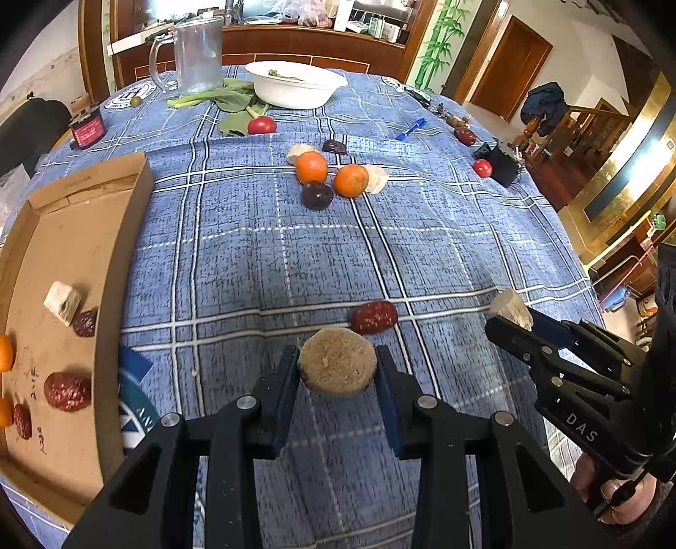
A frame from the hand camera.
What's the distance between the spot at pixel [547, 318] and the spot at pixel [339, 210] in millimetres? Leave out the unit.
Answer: 194
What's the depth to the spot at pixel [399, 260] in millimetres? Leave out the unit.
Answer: 210
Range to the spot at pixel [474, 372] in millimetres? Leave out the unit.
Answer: 172
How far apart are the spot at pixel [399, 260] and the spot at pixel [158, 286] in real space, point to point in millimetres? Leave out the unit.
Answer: 191
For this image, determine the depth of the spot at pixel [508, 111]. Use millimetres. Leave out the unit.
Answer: 3194
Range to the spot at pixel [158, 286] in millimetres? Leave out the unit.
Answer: 157
